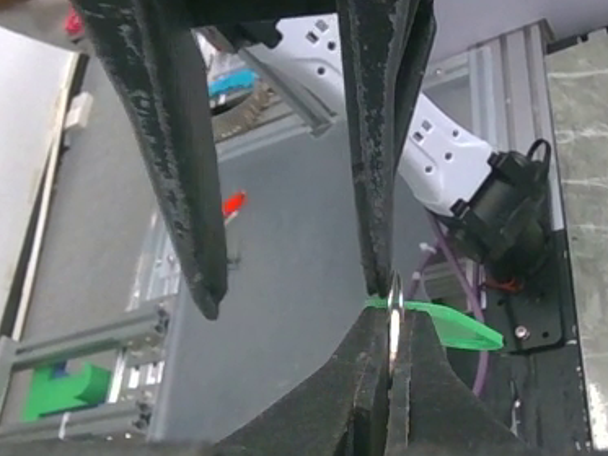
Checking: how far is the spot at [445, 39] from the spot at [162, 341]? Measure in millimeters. 503
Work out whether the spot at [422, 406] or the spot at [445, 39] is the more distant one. spot at [445, 39]
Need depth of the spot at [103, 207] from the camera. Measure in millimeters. 2629
